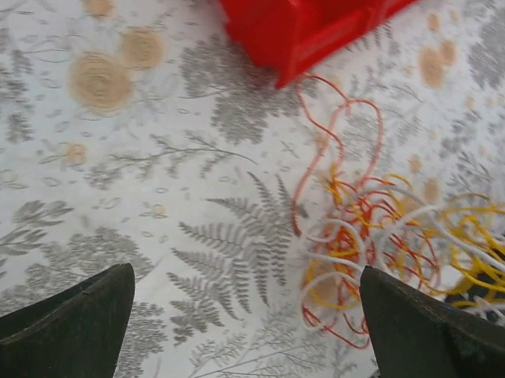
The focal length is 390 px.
the red plastic compartmented tray @ column 288, row 28 approach depth from the jaw tips = 19.2 centimetres
left or right from the fingertips to the red plastic compartmented tray @ column 288, row 28 = right
